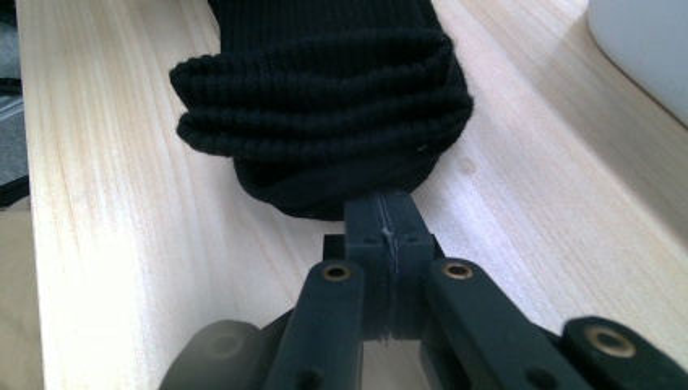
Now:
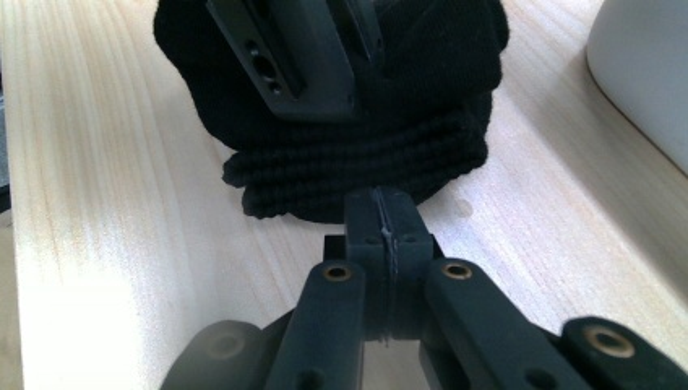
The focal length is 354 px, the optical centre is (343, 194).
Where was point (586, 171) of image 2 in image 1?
[588, 128]
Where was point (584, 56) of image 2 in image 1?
[585, 21]
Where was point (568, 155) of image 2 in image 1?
[570, 113]
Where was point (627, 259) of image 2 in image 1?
[629, 209]
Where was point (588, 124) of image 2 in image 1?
[589, 84]
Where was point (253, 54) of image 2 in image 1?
moved
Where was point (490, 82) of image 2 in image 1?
moved
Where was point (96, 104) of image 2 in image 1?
[110, 80]
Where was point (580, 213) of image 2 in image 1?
[582, 168]
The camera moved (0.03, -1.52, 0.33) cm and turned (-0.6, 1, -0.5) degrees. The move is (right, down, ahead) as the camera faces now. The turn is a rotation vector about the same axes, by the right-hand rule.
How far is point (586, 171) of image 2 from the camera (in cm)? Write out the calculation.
Match in image 1: (588, 128)
Lens distortion: small
Without the rotation = (588, 128) rotated by (0.6, -1, 0.5) degrees = (580, 127)
Parallax in y = 127 - 171 = -44 px
Pixels from centre = 127 - 194 = -67 px
Depth = (focal length · move down - pixels from centre · move ahead) / parallax = (354 · (-1.52) - (-67) · 0.33) / (-44) = (-538.08 - (-22.11)) / (-44) = -515.97 / (-44) = 11.7 cm
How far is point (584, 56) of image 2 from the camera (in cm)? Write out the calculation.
Match in image 1: (585, 21)
Lens distortion: small
Without the rotation = (585, 21) rotated by (0.6, -1, 0.5) degrees = (579, 21)
Parallax in y = 21 - 56 = -35 px
Pixels from centre = 21 - 194 = -173 px
Depth = (focal length · move down - pixels from centre · move ahead) / parallax = (354 · (-1.52) - (-173) · 0.33) / (-35) = (-538.08 - (-57.09)) / (-35) = -480.99 / (-35) = 13.7 cm
